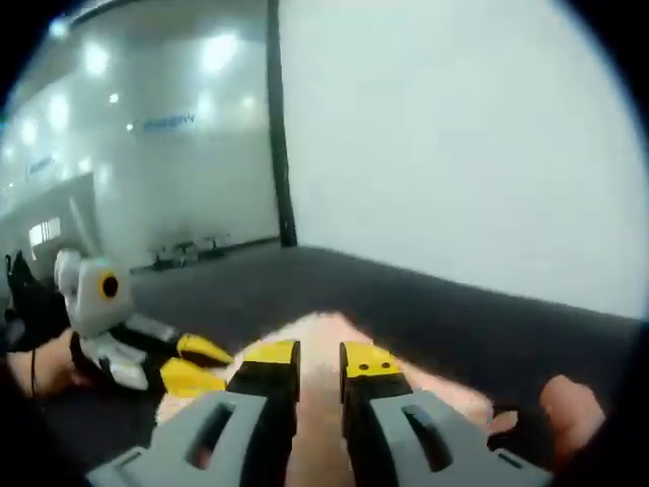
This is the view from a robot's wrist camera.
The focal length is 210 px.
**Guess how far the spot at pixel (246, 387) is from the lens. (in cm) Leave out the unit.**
6.5

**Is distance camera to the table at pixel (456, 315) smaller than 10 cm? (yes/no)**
no

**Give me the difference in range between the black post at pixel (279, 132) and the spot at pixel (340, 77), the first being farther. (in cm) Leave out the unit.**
29.2

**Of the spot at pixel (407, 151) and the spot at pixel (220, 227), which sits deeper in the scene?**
spot at pixel (220, 227)

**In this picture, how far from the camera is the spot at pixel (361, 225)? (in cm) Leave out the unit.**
53.3

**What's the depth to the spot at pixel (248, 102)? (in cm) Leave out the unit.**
68.3

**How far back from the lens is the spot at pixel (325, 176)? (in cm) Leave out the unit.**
60.9

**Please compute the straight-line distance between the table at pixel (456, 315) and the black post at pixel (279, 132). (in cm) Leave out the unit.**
81.5

